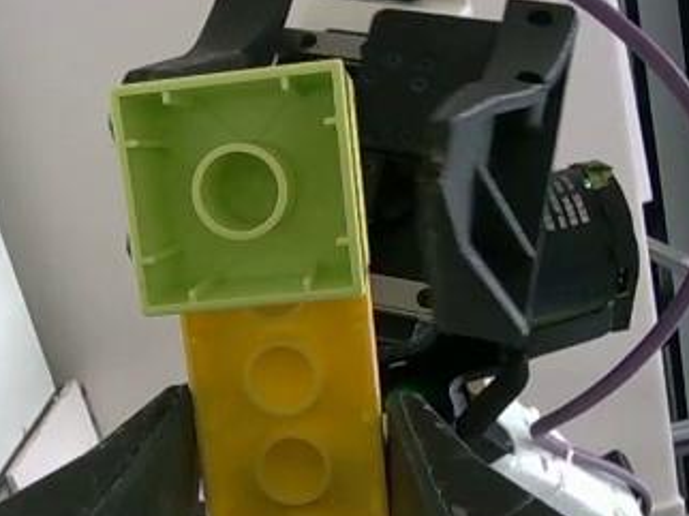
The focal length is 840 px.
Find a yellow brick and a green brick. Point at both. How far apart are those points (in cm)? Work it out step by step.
Yellow brick: at (283, 375), depth ≈ 14.1 cm
Green brick: at (240, 172), depth ≈ 13.0 cm
Difference across the image ≈ 3.3 cm
Depth difference = 14.1 - 13.0 = 1.1 cm
Total distance = √(difference across the image² + depth difference²) = √(3.3² + 1.1²) = 3.5 cm
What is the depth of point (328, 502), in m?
0.143
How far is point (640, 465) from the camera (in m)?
0.849
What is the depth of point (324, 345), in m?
0.140
